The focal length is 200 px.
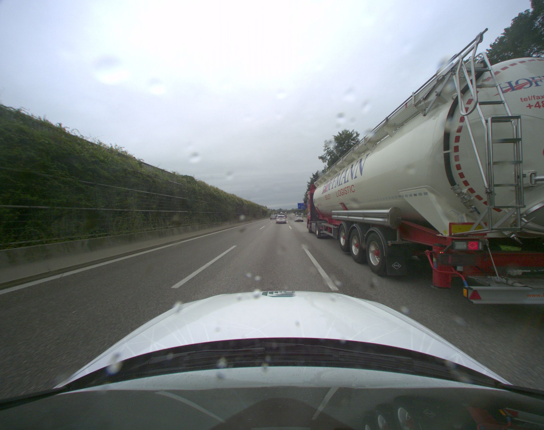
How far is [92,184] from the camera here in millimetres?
7998

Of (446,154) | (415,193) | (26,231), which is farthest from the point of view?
(26,231)

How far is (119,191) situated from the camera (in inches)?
363

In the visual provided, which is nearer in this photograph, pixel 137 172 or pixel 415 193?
pixel 415 193

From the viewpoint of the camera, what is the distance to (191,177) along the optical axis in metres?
17.2

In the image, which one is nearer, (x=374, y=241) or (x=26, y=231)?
(x=374, y=241)

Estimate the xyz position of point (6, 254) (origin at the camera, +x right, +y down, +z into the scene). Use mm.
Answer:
(-6491, 974, 4910)

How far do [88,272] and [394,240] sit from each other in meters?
7.88

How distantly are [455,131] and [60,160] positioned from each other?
10.6 metres

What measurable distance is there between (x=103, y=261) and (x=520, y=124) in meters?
10.3

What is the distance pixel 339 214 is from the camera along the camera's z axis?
27.4 feet

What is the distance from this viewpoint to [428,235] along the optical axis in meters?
3.99

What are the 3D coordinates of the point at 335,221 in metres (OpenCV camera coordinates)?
(3.10, 0.41, 10.51)

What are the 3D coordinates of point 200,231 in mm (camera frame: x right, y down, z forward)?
(-6130, 1426, 16675)

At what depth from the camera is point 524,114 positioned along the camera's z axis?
2.10 metres

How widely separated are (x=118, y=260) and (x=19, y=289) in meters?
2.70

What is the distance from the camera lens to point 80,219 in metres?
7.59

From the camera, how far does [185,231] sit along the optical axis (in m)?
14.2

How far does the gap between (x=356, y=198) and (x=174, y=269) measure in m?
5.84

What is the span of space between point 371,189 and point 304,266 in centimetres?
278

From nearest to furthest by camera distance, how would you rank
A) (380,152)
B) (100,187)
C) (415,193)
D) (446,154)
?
(446,154) → (415,193) → (380,152) → (100,187)

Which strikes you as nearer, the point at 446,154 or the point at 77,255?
the point at 446,154

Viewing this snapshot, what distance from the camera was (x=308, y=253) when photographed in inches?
312
